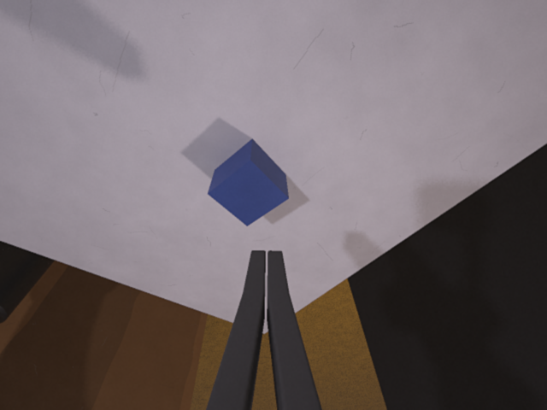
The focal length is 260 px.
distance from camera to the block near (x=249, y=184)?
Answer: 8 inches.
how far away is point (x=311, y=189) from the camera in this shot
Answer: 10 inches.
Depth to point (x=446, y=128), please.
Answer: 9 inches.
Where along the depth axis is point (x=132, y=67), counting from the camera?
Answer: 8 inches.
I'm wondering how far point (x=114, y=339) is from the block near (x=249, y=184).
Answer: 21 inches.
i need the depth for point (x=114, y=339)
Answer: 21 inches.
